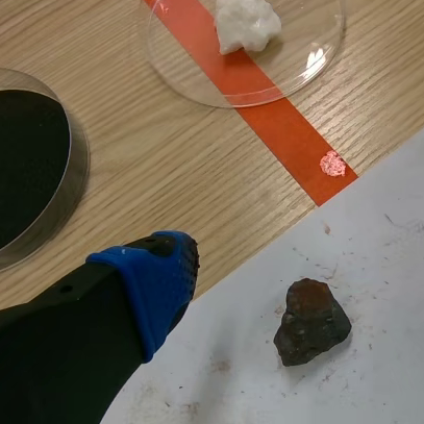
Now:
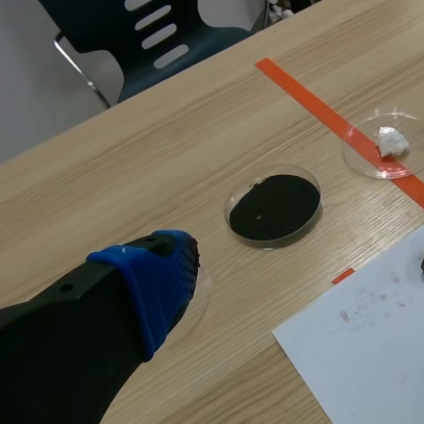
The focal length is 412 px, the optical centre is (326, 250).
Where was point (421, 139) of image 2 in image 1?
[310, 12]
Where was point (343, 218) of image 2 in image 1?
[129, 202]
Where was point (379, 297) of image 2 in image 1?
[184, 409]
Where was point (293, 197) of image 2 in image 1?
[27, 148]
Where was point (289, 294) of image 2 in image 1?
out of view
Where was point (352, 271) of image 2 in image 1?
hidden
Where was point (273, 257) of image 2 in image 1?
out of view
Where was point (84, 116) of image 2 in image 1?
out of view
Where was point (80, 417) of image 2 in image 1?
on the gripper
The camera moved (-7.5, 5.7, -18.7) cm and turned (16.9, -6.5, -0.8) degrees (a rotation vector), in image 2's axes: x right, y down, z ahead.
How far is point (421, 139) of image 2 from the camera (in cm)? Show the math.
Same point in image 1: (310, 12)
Lens distortion: small
Without the rotation = (310, 12) rotated by (-16.9, 6.5, 0.8) degrees = (358, 154)
Parallax in x = 358 - 421 = -63 px
Pixels from centre = 358 - 326 = 32 px
Depth = (focal length * move right - pixels from centre * move ahead) / parallax = (412 * (-7.5) - 32 * (-18.7)) / (-63) = (-3090 - (-598.4)) / (-63) = -2491.6 / (-63) = 39.5 cm
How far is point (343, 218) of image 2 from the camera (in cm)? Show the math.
Same point in image 1: (129, 202)
Lens distortion: small
Without the rotation = (129, 202) rotated by (-16.9, 6.5, 0.8) degrees = (182, 322)
Parallax in x = 182 - 343 = -161 px
Pixels from centre = 182 - 326 = -144 px
Depth = (focal length * move right - pixels from centre * move ahead) / parallax = (412 * (-7.5) - (-144) * (-18.7)) / (-161) = (-3090 - 2692.8) / (-161) = -5782.8 / (-161) = 35.9 cm
